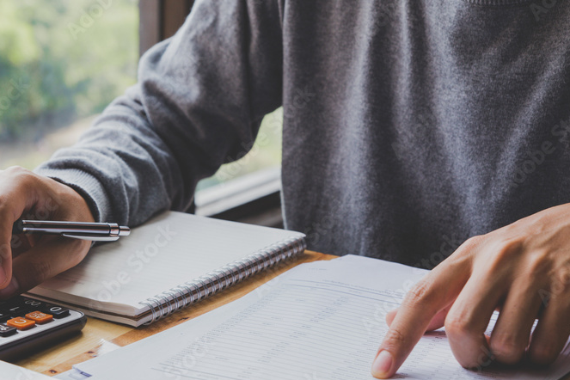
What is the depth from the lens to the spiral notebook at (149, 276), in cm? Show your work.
Edge pixels: (28, 293), (304, 239)
Actual size parallel to the image plane ≈ 28.5 cm
Size in the image = sqrt((304 - 28)^2 + (293 - 239)^2) = 281 px
Focal length ≈ 740 px
Depth = focal length * actual size / size in the image = 740 * 28.5 / 281 = 75.1 cm
